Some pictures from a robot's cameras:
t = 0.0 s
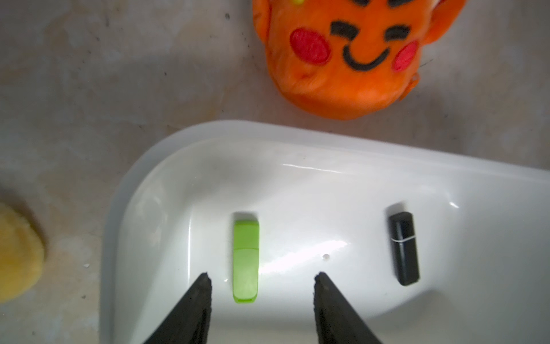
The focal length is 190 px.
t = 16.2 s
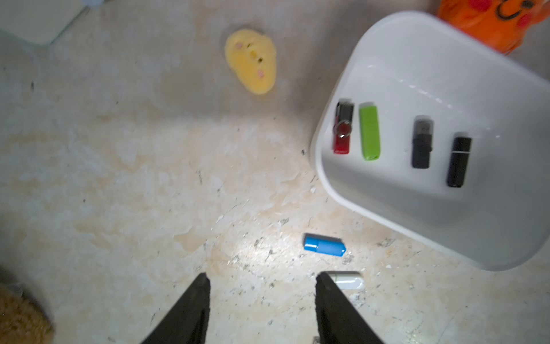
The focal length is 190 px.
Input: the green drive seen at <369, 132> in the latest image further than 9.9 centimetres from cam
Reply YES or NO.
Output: YES
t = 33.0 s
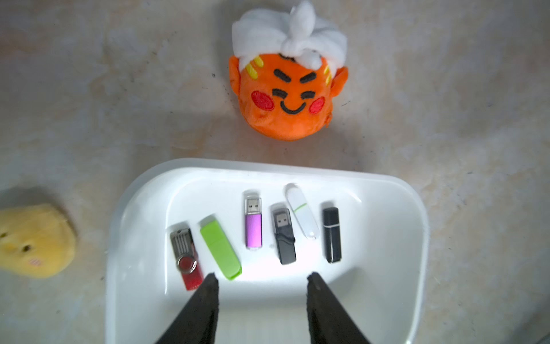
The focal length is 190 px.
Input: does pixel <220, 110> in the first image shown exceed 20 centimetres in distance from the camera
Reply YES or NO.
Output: NO
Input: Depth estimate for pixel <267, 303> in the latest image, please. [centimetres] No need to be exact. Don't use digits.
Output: Twenty centimetres
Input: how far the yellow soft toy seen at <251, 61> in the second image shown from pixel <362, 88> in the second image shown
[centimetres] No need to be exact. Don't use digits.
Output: Thirteen centimetres
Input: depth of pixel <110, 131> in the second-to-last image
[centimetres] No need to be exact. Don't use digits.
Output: Twenty-three centimetres
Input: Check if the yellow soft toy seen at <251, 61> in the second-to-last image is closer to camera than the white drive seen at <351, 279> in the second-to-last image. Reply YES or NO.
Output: YES
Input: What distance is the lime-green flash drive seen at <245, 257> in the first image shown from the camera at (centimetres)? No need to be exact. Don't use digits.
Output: Thirteen centimetres
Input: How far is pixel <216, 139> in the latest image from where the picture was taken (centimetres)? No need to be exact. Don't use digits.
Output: Eighteen centimetres
